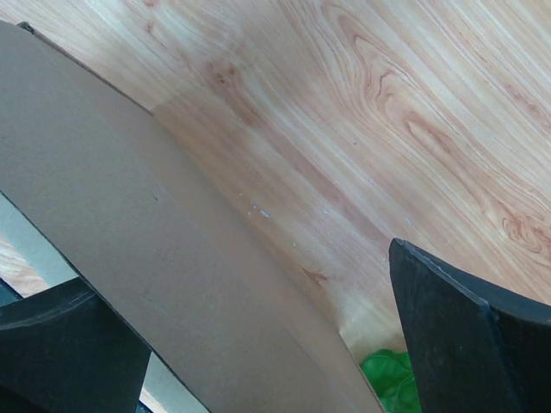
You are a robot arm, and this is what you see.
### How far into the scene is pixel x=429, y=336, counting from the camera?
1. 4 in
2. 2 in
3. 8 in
1.

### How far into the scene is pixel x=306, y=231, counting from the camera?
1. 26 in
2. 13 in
2.

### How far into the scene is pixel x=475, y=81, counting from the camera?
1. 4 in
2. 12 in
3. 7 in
2.

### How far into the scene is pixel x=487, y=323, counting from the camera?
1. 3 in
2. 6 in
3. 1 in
1.

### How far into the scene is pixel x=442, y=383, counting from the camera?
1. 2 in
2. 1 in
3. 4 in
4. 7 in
3.

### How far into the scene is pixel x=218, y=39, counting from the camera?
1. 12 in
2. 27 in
1.

